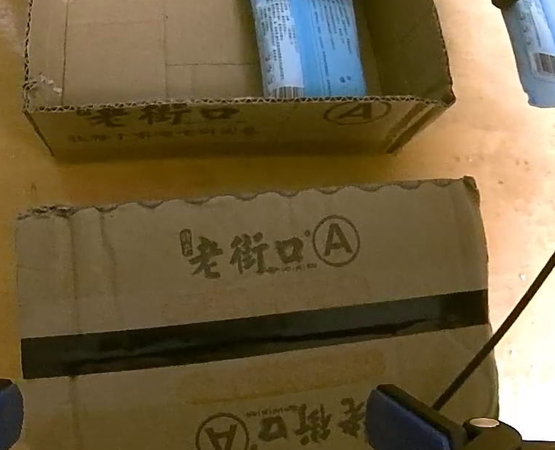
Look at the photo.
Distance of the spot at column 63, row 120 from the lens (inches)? The spot at column 63, row 120 has a depth from the camera of 10.1 inches.
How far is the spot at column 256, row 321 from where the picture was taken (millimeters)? Along the camera's viewing axis, the spot at column 256, row 321 is 231 millimeters out.
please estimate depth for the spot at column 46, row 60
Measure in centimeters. The depth of the spot at column 46, row 60 is 28.0 centimeters.
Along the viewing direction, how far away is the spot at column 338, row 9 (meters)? In camera coordinates, the spot at column 338, row 9 has a depth of 0.346 meters.
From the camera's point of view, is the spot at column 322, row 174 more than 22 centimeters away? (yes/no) Yes.
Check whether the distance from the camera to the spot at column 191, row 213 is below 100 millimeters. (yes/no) No.
